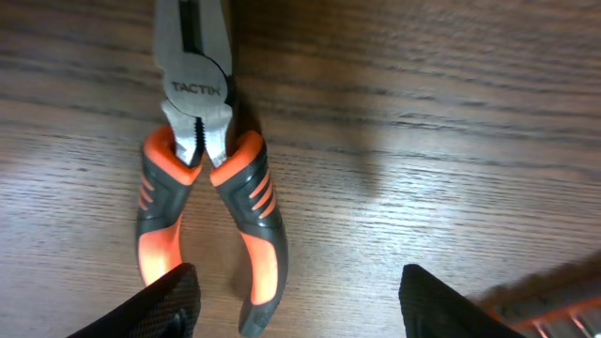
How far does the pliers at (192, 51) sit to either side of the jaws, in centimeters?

2.5 centimeters left to line up with the pliers at (192, 51).

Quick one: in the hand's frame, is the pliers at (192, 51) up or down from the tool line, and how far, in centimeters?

The up/down offset of the pliers at (192, 51) from the tool axis, in the gripper's frame, is 6.6 centimeters up.

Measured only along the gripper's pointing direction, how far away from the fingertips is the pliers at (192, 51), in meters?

0.006 meters from the fingertips.

